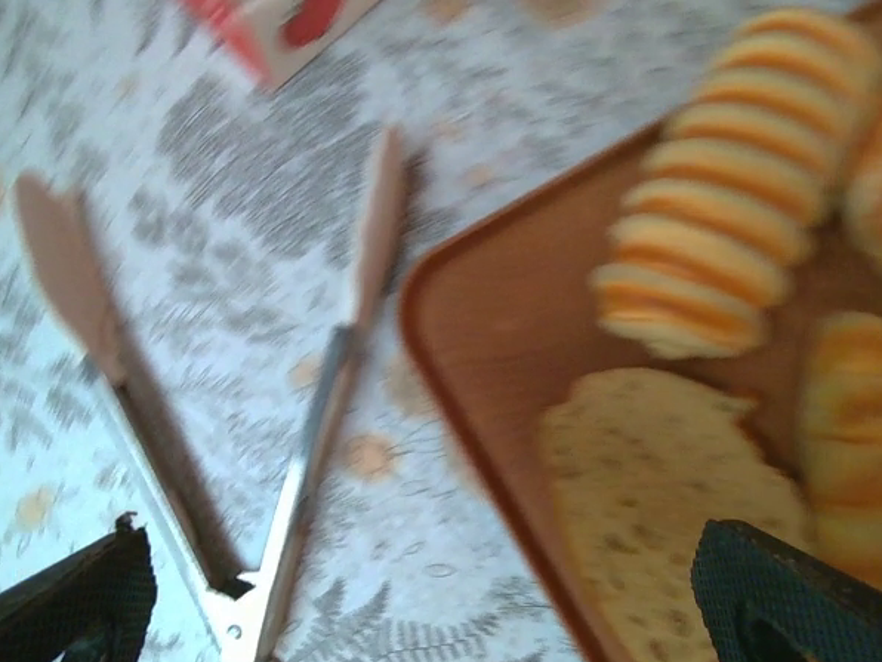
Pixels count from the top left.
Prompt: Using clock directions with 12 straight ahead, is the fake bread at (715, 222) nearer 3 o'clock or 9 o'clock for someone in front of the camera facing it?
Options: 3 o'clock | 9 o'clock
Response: 9 o'clock

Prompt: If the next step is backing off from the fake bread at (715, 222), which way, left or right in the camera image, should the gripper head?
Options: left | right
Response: left

